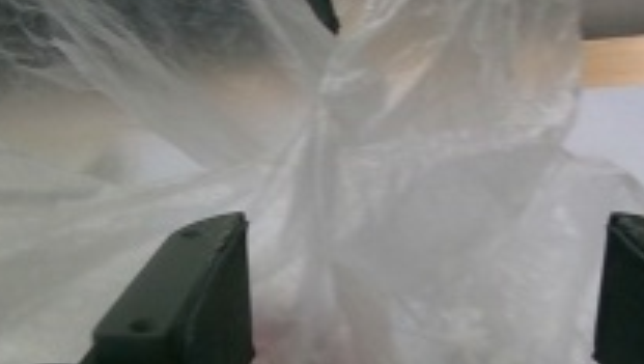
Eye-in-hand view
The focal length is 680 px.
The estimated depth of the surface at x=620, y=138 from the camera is 14.1 inches.
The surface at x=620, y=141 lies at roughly 14.0 inches from the camera.
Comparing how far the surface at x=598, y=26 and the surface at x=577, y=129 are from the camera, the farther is the surface at x=598, y=26.
